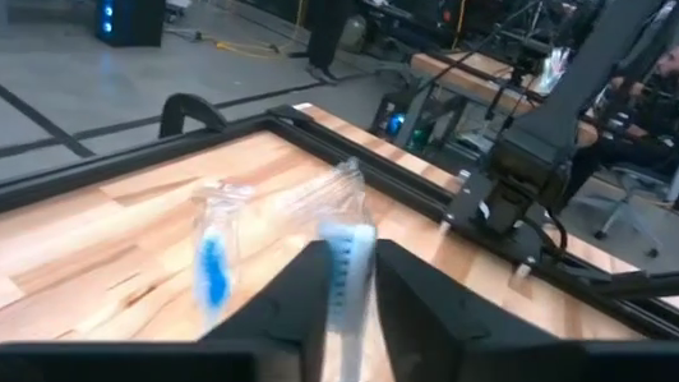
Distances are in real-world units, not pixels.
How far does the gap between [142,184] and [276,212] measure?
5.80 inches

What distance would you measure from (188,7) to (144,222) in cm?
515.3

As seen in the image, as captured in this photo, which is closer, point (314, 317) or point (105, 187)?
point (314, 317)

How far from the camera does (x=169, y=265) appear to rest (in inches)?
13.81

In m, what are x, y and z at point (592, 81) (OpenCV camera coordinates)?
(0.275, -0.120, 0.462)

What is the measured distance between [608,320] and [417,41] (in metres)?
4.372

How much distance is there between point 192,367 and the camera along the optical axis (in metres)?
0.034

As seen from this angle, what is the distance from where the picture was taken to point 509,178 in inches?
20.22

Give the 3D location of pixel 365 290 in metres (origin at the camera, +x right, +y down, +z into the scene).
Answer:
(0.006, 0.025, 0.106)

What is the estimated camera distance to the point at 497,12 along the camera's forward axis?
13.767ft

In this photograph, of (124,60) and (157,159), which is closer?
(157,159)

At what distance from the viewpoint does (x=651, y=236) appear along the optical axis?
2939mm

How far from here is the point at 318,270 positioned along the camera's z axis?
0.278ft

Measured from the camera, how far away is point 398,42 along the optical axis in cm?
466.6

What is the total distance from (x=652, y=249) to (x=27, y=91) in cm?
398.4

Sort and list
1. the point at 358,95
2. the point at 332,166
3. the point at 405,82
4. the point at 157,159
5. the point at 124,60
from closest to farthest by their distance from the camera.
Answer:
1. the point at 157,159
2. the point at 332,166
3. the point at 124,60
4. the point at 358,95
5. the point at 405,82

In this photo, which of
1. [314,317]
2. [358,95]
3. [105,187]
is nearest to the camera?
[314,317]

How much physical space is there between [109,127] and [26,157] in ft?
1.619

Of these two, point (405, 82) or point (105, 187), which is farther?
point (405, 82)

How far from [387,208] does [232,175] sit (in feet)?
0.683

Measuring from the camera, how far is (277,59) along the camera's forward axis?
4.220 m

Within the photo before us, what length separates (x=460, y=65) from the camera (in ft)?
6.086

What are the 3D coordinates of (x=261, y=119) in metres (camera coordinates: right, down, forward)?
(-0.124, -0.112, 0.642)
